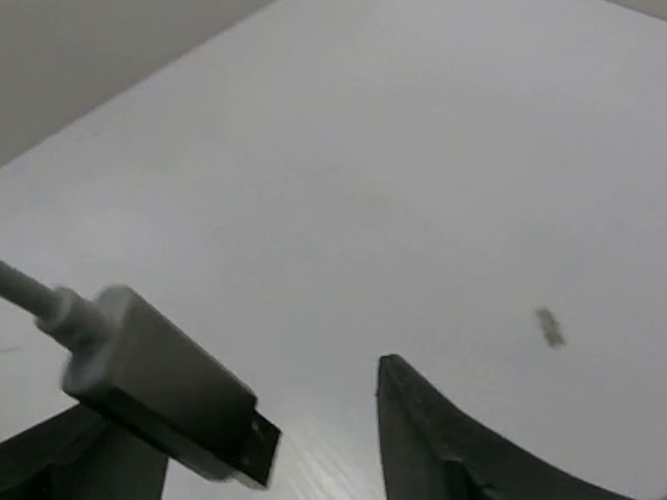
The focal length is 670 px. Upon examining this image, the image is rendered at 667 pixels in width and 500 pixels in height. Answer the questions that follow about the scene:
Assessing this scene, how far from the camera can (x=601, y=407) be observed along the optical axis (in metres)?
0.394

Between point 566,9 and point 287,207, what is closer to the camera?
point 287,207

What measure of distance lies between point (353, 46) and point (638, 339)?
42.7 centimetres

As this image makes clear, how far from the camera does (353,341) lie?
46.4 cm

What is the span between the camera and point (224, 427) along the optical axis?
0.398 feet

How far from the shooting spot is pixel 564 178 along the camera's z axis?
0.519 meters

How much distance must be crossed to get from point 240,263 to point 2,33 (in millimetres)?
364

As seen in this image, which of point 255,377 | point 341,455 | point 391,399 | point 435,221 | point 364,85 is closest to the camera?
point 391,399

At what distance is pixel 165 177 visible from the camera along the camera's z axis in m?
0.634

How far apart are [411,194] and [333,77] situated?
0.639 feet

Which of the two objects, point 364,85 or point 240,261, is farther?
point 364,85

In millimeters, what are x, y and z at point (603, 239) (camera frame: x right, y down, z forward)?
(187, -7, 472)

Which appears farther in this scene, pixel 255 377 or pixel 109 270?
pixel 109 270

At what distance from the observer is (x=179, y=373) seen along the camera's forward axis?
11.2cm

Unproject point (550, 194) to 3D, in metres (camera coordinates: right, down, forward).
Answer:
(0.163, -0.042, 0.511)

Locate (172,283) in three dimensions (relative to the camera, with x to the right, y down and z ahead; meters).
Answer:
(-0.132, 0.028, 0.540)

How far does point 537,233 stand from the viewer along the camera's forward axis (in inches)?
19.31

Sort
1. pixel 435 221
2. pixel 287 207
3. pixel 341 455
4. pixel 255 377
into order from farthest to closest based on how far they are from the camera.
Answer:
1. pixel 287 207
2. pixel 435 221
3. pixel 255 377
4. pixel 341 455

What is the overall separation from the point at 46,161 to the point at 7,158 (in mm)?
57

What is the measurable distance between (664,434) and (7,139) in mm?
674

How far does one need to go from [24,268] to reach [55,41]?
254 mm

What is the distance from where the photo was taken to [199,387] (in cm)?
11.7

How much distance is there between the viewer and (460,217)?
0.516 meters
